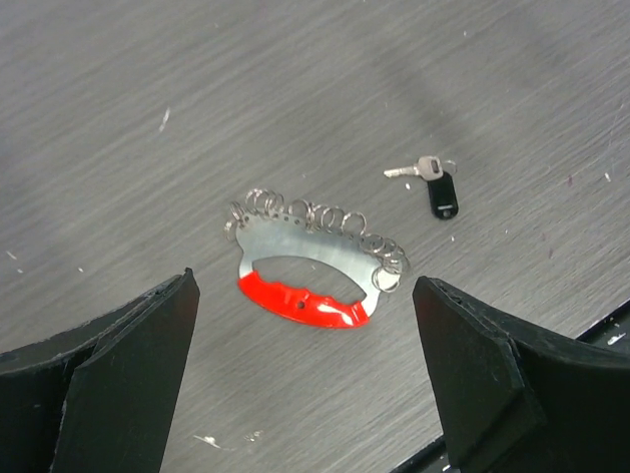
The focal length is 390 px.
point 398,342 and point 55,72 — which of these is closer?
point 398,342

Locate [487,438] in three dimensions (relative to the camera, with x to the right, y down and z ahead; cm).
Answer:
(4.1, 4.8, 9.2)

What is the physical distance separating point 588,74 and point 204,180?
15.16 inches

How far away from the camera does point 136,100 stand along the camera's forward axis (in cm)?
38.4

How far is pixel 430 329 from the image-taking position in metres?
0.13

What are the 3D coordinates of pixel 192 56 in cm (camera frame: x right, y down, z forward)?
(-12.2, -18.0, 39.2)

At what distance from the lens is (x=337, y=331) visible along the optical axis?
0.34 m

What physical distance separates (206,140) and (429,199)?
0.21 metres

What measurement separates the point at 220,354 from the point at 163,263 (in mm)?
96

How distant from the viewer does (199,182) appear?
1.199 feet

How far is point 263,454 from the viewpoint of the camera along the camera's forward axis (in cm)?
31.8

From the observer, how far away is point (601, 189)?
1.170ft

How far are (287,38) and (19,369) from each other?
15.58 inches

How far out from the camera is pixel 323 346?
1.096ft

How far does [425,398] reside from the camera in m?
0.32

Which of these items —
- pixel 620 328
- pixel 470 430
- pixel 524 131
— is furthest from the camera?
pixel 524 131

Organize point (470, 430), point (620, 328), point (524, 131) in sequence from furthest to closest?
1. point (524, 131)
2. point (620, 328)
3. point (470, 430)

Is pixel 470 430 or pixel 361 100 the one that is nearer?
pixel 470 430

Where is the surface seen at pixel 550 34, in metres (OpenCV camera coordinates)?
(0.236, -0.202, 0.389)

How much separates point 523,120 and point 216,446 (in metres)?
0.40

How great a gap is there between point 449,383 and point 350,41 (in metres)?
0.36

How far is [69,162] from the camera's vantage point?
372mm
